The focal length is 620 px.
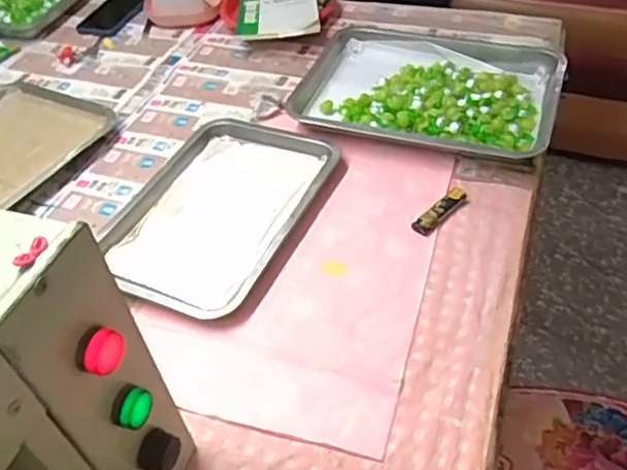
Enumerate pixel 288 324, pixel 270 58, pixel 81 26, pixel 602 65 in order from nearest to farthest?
pixel 288 324
pixel 270 58
pixel 81 26
pixel 602 65

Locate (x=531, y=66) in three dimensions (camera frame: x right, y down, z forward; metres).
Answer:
(0.307, -0.238, 0.873)

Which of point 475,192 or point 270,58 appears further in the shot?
point 270,58

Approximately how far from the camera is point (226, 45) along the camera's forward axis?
40.37 inches

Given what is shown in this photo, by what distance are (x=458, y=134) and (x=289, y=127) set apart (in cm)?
22.0

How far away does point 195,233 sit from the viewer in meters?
0.746

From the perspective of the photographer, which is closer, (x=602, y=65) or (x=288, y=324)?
(x=288, y=324)

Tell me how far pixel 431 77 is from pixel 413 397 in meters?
0.488

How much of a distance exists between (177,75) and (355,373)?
605 mm

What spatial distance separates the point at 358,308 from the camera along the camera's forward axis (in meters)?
0.639

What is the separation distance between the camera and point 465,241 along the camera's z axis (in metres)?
0.692

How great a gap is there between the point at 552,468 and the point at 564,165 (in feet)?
3.806

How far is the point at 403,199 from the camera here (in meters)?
0.745

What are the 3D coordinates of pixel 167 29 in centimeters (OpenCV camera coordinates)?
(-25.5, -35.9, 108.1)

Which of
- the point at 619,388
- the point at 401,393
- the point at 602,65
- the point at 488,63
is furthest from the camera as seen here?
the point at 602,65

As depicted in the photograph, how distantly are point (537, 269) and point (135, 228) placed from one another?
3.564ft

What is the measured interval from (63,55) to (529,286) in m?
1.119

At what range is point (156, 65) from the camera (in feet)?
3.304

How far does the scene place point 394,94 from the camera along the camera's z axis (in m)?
0.857

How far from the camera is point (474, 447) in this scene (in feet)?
1.725

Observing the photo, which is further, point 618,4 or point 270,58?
point 618,4

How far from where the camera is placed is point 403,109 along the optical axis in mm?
817

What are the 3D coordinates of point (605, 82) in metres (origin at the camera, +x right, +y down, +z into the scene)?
(0.714, -0.372, 1.513)
